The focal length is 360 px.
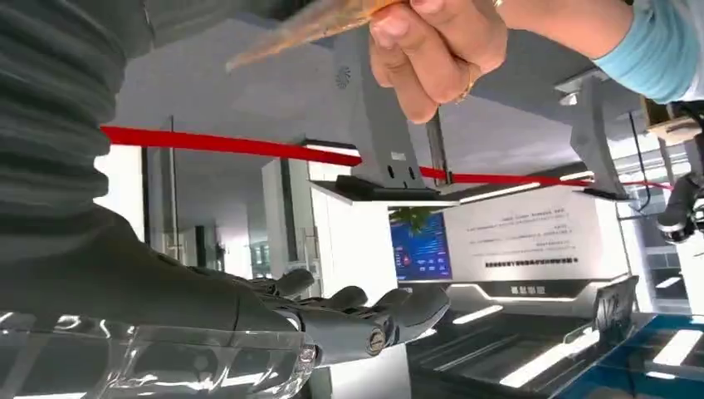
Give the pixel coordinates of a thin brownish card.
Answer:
(302,25)

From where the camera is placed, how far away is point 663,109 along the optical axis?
5.882 feet

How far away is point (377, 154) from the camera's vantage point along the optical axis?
1255mm

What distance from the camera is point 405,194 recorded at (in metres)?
1.279

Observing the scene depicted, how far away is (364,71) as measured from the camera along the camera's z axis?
1301 millimetres

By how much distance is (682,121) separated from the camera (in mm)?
1635

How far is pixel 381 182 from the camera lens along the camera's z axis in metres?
1.237

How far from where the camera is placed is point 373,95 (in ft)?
4.283
